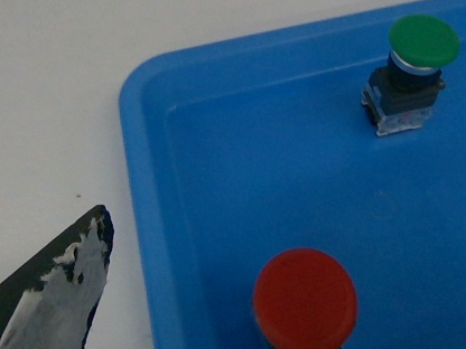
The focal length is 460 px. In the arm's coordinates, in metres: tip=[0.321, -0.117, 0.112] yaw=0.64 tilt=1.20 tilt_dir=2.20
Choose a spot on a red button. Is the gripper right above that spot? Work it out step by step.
Red button: pixel (305, 303)
Spot straight below the gripper: (285, 314)
Error right in the image ~ 0.008 m
Error up in the image ~ 0.004 m
Image right, in the arm's axes = (cos(yaw), sin(yaw)) = (cos(0.64), sin(0.64)) = (0.802, 0.597)
Image up, in the arm's axes = (-sin(yaw), cos(yaw)) = (-0.597, 0.802)
Move = error right * image right + error up * image up = 0.008 * (0.802, 0.597) + 0.004 * (-0.597, 0.802) = (0.004, 0.008) m
Target = tip + move = (0.321, -0.117) + (0.004, 0.008) = (0.325, -0.109) m
Distance to move = sqrt(0.004**2 + 0.008**2) = 0.009 m
Lined up (within 0.02 m)? 0.009 < 0.02, so yes
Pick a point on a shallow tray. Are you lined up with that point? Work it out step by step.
Shallow tray: pixel (137, 130)
Spot straight below the gripper: (285, 314)
Error right in the image ~ -0.076 m
Error up in the image ~ 0.112 m
Image right, in the arm's axes = (cos(yaw), sin(yaw)) = (cos(0.64), sin(0.64)) = (0.802, 0.597)
Image up, in the arm's axes = (-sin(yaw), cos(yaw)) = (-0.597, 0.802)
Move = error right * image right + error up * image up = -0.076 * (0.802, 0.597) + 0.112 * (-0.597, 0.802) = (-0.128, 0.044) m
Target = tip + move = (0.321, -0.117) + (-0.128, 0.044) = (0.193, -0.073) m
Distance to move = sqrt((-0.128)**2 + 0.044**2) = 0.135 m
Lined up (within 0.02 m)? 0.135 >= 0.02, so no
